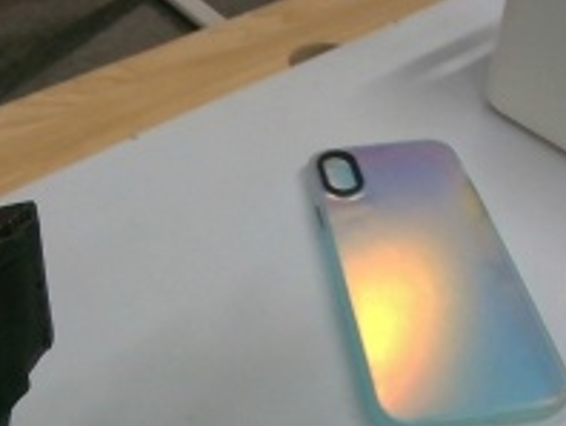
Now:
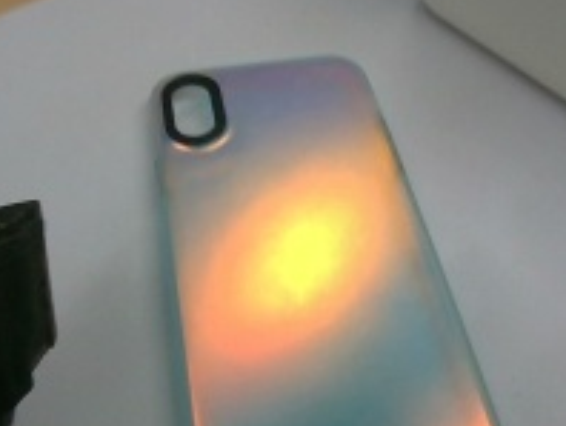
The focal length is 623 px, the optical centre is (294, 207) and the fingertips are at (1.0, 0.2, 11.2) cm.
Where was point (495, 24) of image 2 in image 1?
[545, 117]
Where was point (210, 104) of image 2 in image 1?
[350, 170]
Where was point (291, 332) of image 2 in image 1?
[424, 313]
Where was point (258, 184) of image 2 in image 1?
[389, 221]
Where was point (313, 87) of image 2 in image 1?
[419, 159]
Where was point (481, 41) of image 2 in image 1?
[535, 130]
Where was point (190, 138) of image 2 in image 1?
[340, 191]
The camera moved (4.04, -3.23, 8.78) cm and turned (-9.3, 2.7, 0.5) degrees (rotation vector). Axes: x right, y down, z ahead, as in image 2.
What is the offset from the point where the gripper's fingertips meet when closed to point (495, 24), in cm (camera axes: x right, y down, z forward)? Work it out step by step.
In image 1: (545, 117)
Lens distortion: small
Without the rotation = (545, 117) rotated by (9.3, -2.7, -0.5) degrees = (519, 11)
Parallax in x = 519 - 495 = 24 px
Pixels from centre = 519 - 294 = 225 px
Depth = (focal length * move right - pixels from centre * move ahead) / parallax = (623 * 4.04 - 225 * 8.78) / 24 = (2516.92 - 1975.5) / 24 = 541.42 / 24 = 22.6 cm
Right of the camera = (x - centre x) * depth / focal length = (495 - 294) * 22.6 / 623 = 7.3 cm
Down from the camera = (y - centre y) * depth / focal length = (24 - 207) * 22.6 / 623 = -6.6 cm
From the fingertips = (right, down, depth) - fingertips = (7.3, -6.6, 22.6) - (1.0, 0.2, 11.2) = (6.3, -6.8, 11.4) cm
Would closing now pinch that exact spot? no
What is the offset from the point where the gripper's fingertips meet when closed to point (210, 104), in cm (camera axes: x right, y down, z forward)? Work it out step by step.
In image 1: (350, 170)
Lens distortion: small
Without the rotation = (350, 170) rotated by (9.3, -2.7, -0.5) degrees = (321, 67)
Parallax in x = 321 - 210 = 111 px
Pixels from centre = 321 - 294 = 27 px
Depth = (focal length * move right - pixels from centre * move ahead) / parallax = (623 * 4.04 - 27 * 8.78) / 111 = (2516.92 - 237.06) / 111 = 2279.86 / 111 = 20.5 cm
Right of the camera = (x - centre x) * depth / focal length = (210 - 294) * 20.5 / 623 = -2.8 cm
Down from the camera = (y - centre y) * depth / focal length = (104 - 207) * 20.5 / 623 = -3.4 cm
From the fingertips = (right, down, depth) - fingertips = (-2.8, -3.4, 20.5) - (1.0, 0.2, 11.2) = (-3.8, -3.6, 9.3) cm
Would closing now pinch that exact spot? no
